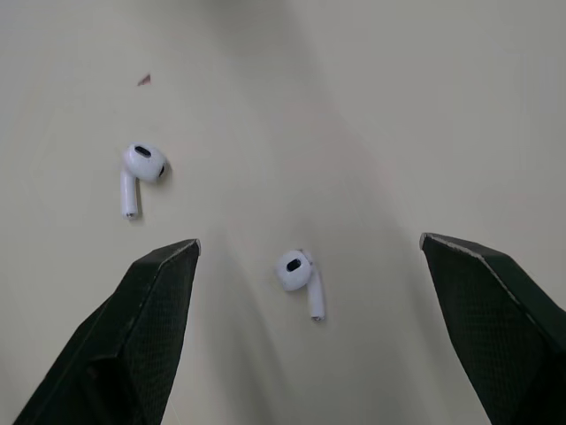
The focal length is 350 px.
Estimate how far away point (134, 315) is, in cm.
6.2
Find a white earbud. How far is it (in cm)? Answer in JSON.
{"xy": [295, 269], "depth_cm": 14.3}
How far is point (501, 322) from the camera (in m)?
0.066
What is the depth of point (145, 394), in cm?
6.4
